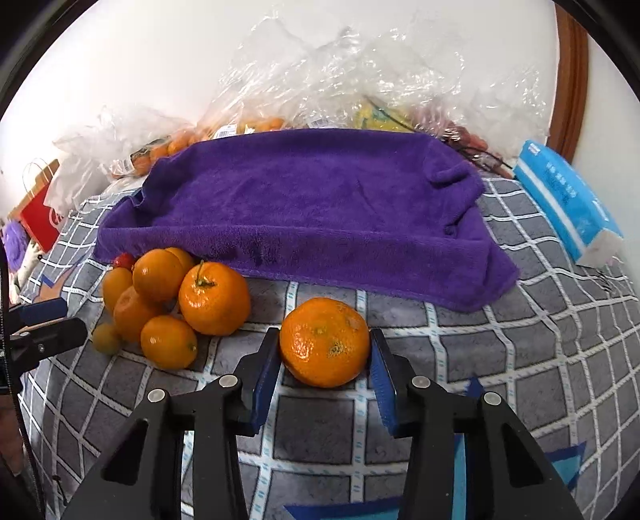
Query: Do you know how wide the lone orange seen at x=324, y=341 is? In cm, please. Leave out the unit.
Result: 4.1
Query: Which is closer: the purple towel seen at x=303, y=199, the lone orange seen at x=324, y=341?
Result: lone orange
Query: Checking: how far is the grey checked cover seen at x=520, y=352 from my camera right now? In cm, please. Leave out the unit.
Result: 10.2
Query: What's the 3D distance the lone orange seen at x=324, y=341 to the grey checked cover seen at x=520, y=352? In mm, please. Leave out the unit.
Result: 113
